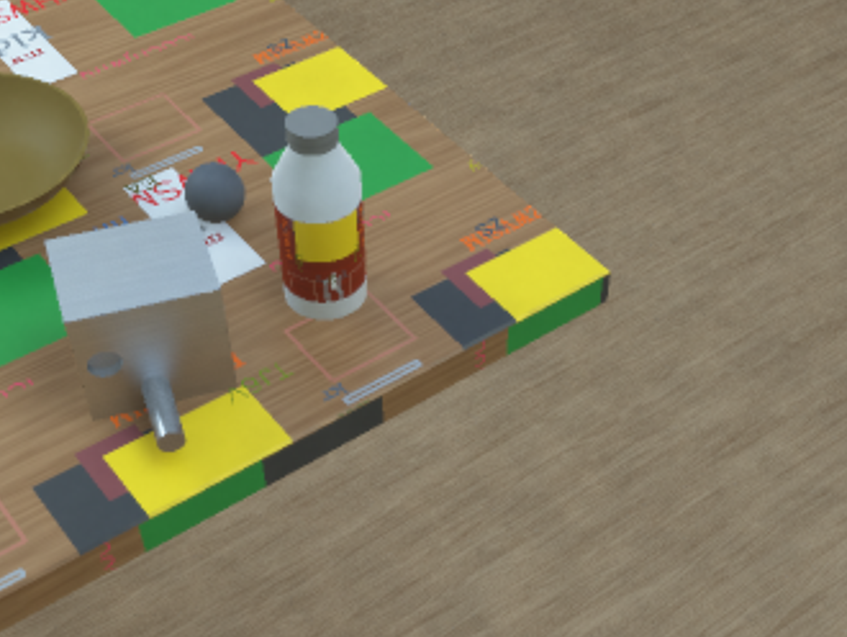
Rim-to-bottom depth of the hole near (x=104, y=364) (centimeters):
0.7
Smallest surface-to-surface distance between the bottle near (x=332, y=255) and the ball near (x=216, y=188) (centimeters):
5.9
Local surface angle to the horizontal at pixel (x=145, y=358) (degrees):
90
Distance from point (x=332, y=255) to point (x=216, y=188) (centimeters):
11.8
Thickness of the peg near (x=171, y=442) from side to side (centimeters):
1.6
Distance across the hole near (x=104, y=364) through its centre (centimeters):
2.0
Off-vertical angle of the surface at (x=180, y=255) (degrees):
90
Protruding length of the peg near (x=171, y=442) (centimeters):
4.6
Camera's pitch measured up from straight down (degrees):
46
